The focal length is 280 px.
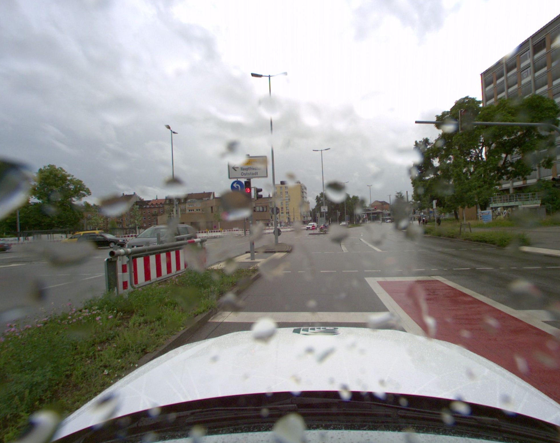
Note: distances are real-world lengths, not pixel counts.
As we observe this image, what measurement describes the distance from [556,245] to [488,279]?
978 centimetres

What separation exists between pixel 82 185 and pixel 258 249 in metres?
86.0

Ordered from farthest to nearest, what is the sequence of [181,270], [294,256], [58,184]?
[58,184]
[294,256]
[181,270]

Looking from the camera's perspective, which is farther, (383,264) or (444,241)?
(444,241)

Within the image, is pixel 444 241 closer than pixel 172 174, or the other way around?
pixel 444 241

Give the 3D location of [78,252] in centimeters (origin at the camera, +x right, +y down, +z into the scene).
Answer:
(-1739, 270, 2657)

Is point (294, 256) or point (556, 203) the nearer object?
point (294, 256)

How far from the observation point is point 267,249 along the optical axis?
1635 centimetres

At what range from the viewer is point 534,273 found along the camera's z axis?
6736mm

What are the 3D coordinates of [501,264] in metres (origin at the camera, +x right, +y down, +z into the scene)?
(7.28, 1.40, 8.39)

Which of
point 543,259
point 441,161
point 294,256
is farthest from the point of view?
point 441,161

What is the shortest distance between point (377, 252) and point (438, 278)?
261 inches

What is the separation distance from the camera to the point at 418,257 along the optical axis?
36.6 feet

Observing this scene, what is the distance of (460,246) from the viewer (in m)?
15.1

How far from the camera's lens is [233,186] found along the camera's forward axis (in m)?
12.4

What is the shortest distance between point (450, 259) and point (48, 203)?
98.6 m

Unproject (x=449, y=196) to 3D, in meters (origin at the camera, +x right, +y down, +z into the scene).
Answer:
(12.81, -1.83, 19.65)

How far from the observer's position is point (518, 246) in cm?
1283

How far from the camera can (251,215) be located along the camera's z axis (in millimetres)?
63881

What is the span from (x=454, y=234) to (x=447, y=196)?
2.92 metres

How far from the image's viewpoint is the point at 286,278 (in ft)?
26.0

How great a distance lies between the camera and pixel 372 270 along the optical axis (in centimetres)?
859

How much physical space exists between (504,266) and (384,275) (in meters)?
4.21
